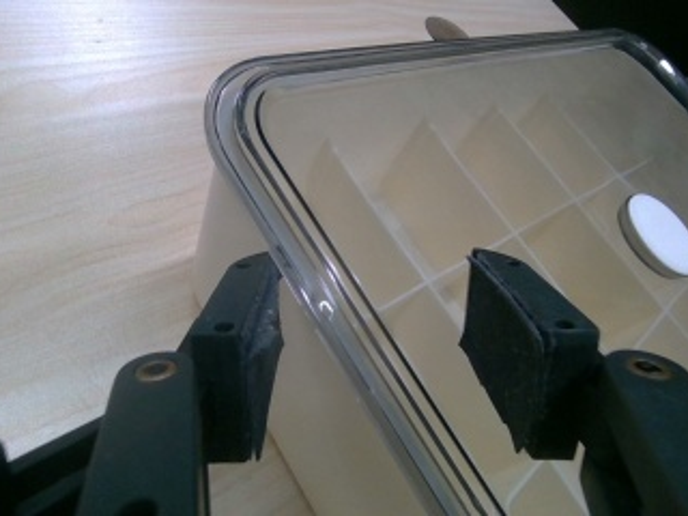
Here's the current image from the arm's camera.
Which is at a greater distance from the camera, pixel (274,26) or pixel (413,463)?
Pixel (274,26).
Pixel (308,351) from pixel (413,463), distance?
3.0 centimetres.
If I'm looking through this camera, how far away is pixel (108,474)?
4.9 centimetres.
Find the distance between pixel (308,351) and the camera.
9.9 centimetres.
